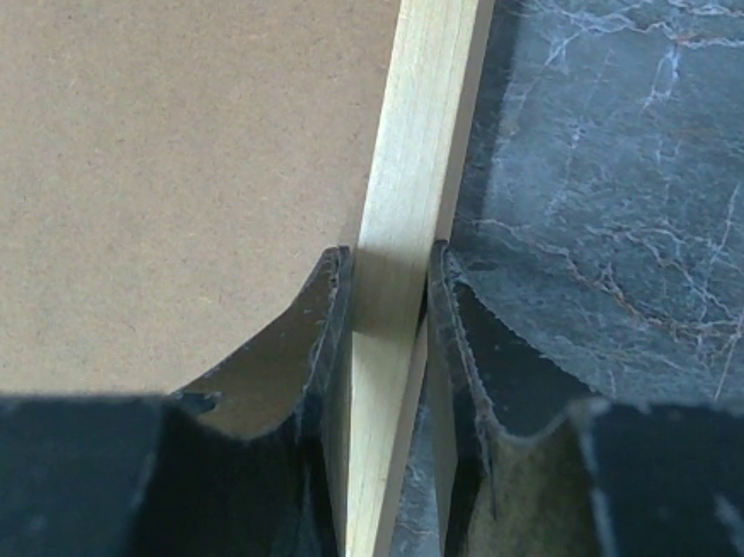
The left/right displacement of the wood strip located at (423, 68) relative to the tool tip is 0.6 cm to the right.
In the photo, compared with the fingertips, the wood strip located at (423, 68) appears higher.
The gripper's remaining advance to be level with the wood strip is 2.6 cm.
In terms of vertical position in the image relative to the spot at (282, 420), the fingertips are further up.
